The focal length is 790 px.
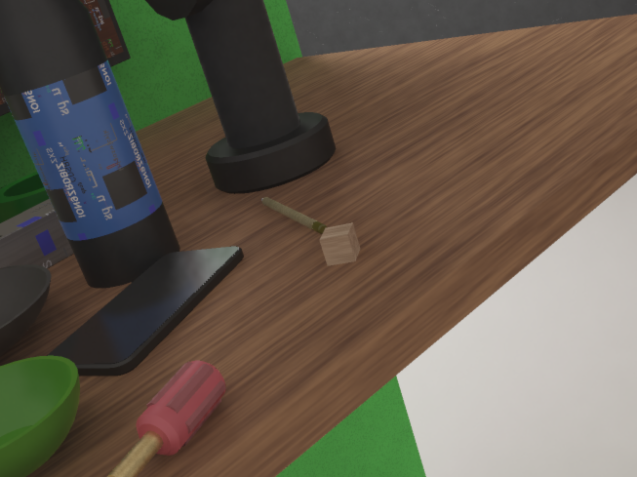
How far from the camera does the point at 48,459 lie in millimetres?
382

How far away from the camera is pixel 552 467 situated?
5.362ft

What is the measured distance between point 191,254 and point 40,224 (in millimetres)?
167

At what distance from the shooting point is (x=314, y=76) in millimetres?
1112

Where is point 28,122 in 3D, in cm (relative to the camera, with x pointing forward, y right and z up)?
(53.4, -19.7, 7.9)

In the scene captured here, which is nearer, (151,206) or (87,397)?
(87,397)

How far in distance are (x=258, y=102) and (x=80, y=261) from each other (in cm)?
20.8

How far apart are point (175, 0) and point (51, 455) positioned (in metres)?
0.41

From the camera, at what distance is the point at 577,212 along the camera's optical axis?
519mm

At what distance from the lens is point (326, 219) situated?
576mm

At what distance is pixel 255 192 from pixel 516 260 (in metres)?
0.28

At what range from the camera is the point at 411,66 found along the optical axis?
98.0cm

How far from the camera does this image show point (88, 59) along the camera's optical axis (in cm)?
53.3

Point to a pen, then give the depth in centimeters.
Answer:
(295, 215), 58.6 centimeters

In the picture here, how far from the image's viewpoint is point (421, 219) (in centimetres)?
52.5

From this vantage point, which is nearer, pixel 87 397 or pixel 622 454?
pixel 87 397

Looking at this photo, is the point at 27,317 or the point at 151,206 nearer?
the point at 27,317

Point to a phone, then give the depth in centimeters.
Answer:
(146, 311), 49.4 centimeters

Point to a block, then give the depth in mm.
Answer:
[339, 244], 491 mm

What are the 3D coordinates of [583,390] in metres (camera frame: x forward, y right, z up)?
(1.834, 0.608, -0.349)
